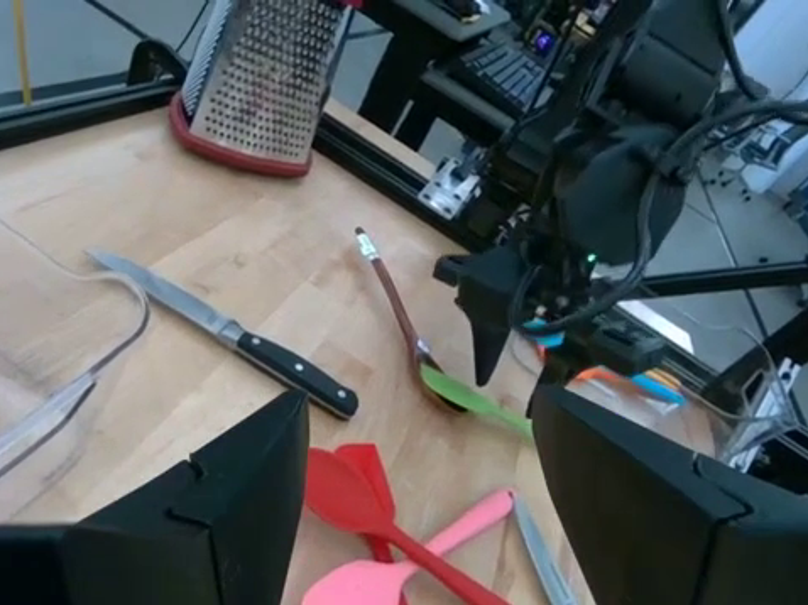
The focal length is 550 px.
In the wrist camera's image, what's the vertical gap between the pink spatula near [364, 583] and the gripper's pointing direction? Report lengths in m. -> down 0.189
In this picture, the handle near [278, 360] is left of the gripper or right? -> left
Work out where to send the fingers, relative to themselves, to reach the red spatula near [340, 499]. Report lengths in m. -> left 0.026, down 0.157, forward 0.165
left or right of the jaws: the pink spatula near [364, 583] -> left
Along the line the hand is pointing, how far ahead of the fingertips does the handle near [278, 360] lie? Report lengths in m. -> 0.256
How far does the camera sit from the pink spatula near [364, 583]? Report lengths in m. -> 0.301
